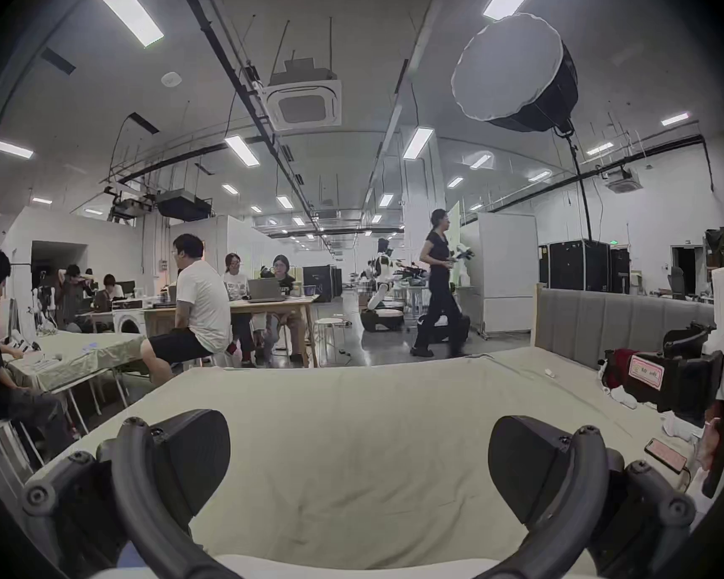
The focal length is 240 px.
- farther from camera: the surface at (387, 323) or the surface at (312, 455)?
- The surface at (387, 323).
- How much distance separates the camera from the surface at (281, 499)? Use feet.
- 1.1 feet.
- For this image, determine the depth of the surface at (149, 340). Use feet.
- 3.5 feet.
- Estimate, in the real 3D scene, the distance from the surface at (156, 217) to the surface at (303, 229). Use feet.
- 16.7 feet.
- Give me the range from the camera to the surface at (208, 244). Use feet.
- 19.9 feet.
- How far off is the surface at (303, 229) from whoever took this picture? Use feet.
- 27.1 feet.
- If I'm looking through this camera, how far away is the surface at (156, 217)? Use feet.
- 17.2 feet.
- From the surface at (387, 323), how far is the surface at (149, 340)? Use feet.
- 10.7 feet.
